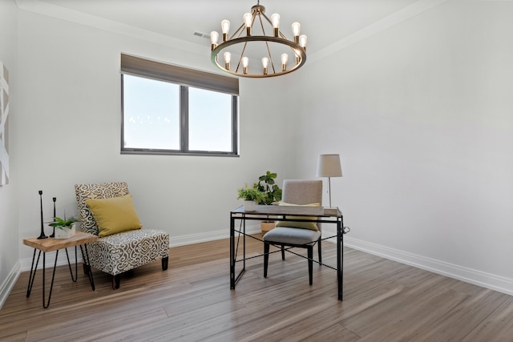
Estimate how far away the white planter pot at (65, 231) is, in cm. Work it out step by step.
Edges: (54, 234), (75, 230)
True span ≈ 18.8 cm
Span in the image = √((75 - 54)² + (234 - 230)²) = 21 px
Focal length ≈ 280 px
Distance = focal length × true span / span in the image = 280 × 18.8 / 21 = 250.7 cm
